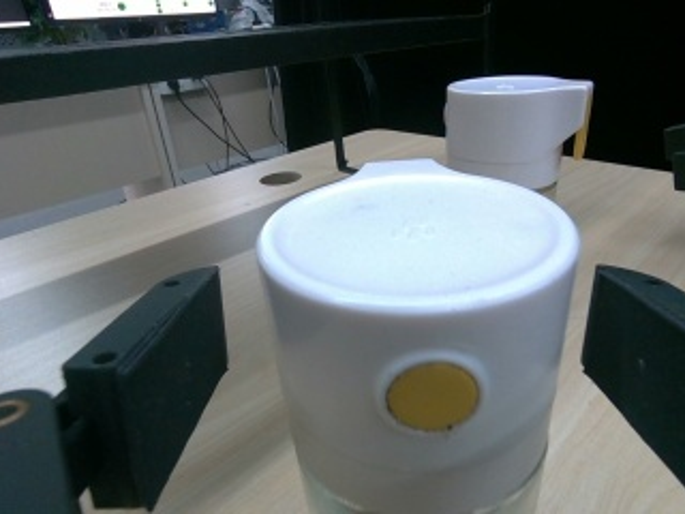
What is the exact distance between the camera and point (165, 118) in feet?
4.250

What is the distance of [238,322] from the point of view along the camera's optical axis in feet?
0.756

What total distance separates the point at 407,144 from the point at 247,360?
35.4 centimetres

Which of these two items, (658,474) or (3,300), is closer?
(658,474)

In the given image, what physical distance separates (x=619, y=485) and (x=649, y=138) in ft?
2.803

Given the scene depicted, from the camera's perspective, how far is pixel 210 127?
138.6 cm

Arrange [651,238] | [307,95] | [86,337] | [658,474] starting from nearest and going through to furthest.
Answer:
[658,474]
[86,337]
[651,238]
[307,95]

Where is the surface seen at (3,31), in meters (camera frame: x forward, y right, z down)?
(1.336, -0.939, -0.627)

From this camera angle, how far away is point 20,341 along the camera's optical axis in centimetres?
23.2

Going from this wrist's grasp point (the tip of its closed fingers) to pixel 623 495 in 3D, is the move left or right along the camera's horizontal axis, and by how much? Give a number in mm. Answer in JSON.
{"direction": "right", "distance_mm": 73}

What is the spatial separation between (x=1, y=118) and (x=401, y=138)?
1009 millimetres

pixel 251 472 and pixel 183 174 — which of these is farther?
pixel 183 174

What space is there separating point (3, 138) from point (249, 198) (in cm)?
101.2

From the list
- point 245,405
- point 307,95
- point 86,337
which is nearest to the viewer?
point 245,405

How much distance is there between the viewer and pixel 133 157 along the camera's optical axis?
4.193 feet

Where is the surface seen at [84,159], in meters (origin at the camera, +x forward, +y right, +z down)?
(1.204, -0.649, -0.246)

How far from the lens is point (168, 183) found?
1.362 metres

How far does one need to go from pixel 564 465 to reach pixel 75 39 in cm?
172.6

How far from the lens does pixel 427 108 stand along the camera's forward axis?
3.532 feet

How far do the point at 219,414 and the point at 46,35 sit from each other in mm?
1625

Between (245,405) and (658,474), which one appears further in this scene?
(245,405)

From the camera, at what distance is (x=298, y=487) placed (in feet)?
0.483

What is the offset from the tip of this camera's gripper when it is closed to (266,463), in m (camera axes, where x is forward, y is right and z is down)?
(0.043, -0.041, 0.061)

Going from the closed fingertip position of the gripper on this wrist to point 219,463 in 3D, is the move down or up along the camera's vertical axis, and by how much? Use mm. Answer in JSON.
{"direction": "down", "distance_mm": 61}

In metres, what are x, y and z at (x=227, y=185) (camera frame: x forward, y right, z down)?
(0.419, -0.101, -0.064)

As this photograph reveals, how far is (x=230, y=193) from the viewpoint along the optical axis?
0.399m

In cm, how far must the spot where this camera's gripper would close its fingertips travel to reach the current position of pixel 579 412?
10.6
